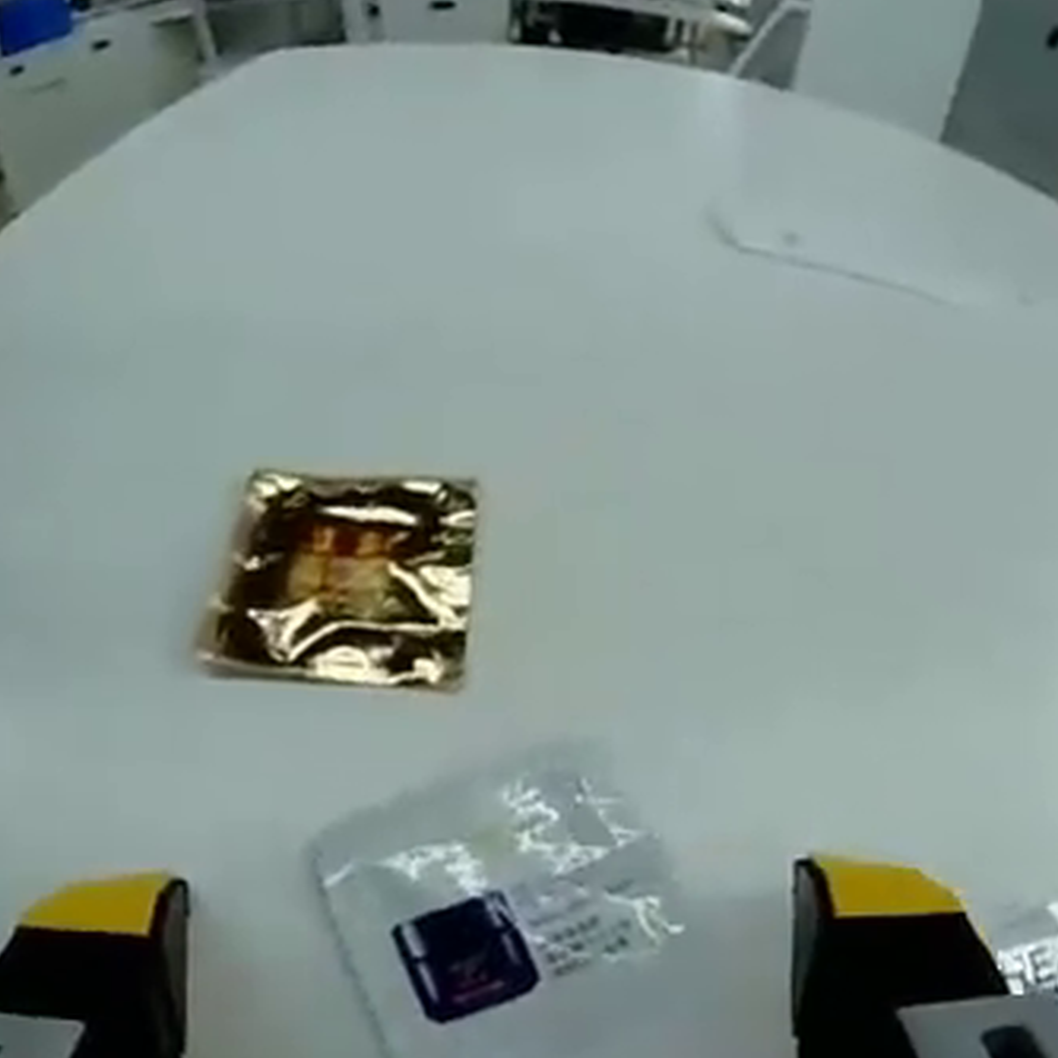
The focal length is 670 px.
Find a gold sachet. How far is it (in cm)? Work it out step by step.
Location: (346, 578)
Endpoints: (227, 571), (474, 586)
Apparent span = √((474 - 227)² + (586 - 571)²) = 247 px
Physical span ≈ 6.4 cm
Distance = focal length × physical span / apparent span = 670 × 6.4 / 247 = 17.4 cm
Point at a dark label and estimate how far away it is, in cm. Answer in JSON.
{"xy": [505, 920], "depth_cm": 11.8}
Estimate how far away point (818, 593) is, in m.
0.17
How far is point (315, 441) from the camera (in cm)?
19.6
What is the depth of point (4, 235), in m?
0.32
